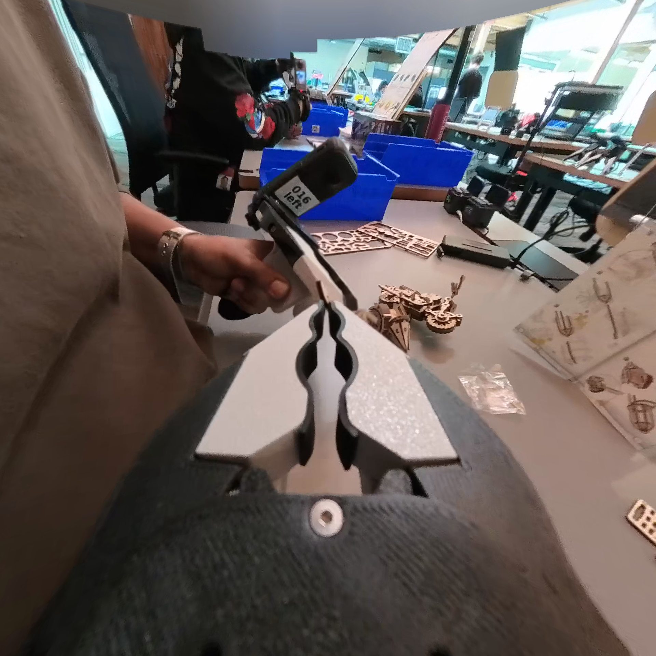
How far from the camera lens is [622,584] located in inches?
7.44

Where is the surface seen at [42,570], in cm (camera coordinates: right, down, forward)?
(-11.9, 10.1, 11.4)

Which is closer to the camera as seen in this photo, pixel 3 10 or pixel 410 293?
pixel 3 10

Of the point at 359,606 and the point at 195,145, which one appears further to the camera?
the point at 195,145

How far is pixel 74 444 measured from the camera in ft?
0.45

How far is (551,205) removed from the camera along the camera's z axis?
296.7 cm

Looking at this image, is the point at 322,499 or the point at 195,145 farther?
the point at 195,145

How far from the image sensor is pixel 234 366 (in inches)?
3.49

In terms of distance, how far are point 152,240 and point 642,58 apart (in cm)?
829.7

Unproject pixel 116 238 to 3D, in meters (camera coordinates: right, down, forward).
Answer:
(-0.162, -0.069, 0.210)

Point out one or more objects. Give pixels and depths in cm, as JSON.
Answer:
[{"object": "instruction sheet", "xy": [603, 337], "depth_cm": 30.8}, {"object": "strip", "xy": [322, 291], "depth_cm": 21.0}, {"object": "plastic bag", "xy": [491, 390], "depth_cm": 30.6}, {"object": "part-built motorcycle model", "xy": [415, 309], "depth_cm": 36.5}]

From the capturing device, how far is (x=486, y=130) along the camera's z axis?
2228mm

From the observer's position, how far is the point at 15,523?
0.11m

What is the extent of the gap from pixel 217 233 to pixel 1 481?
48.3cm

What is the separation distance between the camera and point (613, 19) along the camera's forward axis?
447.4 centimetres

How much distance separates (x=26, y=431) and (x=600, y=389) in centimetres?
47.7

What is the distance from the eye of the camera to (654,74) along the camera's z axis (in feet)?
14.95

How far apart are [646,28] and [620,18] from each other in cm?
45.9
